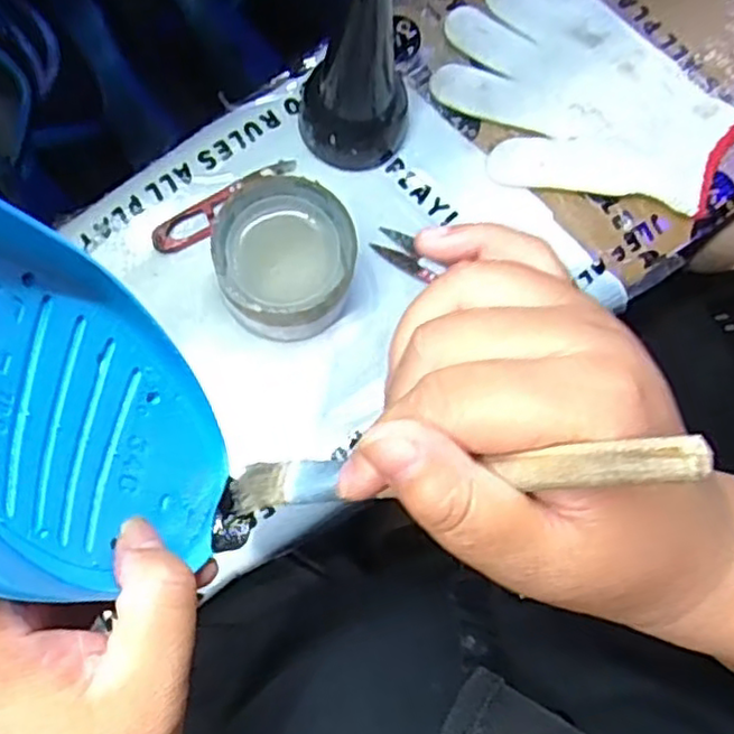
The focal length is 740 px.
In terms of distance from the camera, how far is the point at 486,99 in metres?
0.52

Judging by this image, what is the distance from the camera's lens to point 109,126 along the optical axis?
0.56 m

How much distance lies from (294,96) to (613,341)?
0.37m

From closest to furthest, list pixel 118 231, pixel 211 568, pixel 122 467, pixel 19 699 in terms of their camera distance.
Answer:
pixel 19 699, pixel 122 467, pixel 211 568, pixel 118 231

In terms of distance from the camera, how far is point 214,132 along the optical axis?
497 mm

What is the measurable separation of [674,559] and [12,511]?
0.578 ft

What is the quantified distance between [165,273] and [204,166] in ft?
0.25

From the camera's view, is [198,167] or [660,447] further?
[198,167]

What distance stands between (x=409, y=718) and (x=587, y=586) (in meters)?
0.12

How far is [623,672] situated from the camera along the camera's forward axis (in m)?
0.27

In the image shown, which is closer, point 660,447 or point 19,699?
point 660,447

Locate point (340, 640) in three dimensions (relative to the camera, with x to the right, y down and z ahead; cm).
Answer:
(-1.3, 13.1, 34.4)

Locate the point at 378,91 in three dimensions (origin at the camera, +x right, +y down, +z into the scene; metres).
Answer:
(0.005, -0.162, 0.456)

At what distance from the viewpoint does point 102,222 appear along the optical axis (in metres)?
0.47

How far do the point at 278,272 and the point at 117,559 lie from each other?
0.907 feet

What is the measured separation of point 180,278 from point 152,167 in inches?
2.98

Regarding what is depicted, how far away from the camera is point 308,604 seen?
1.471 feet

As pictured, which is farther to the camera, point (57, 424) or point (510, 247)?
point (510, 247)

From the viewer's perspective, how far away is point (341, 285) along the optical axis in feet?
1.39

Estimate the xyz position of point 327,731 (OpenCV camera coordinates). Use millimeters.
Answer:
(-16, 146, 285)

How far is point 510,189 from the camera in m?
0.50

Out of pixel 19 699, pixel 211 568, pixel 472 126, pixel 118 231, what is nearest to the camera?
pixel 19 699

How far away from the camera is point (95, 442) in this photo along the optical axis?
21.8 cm
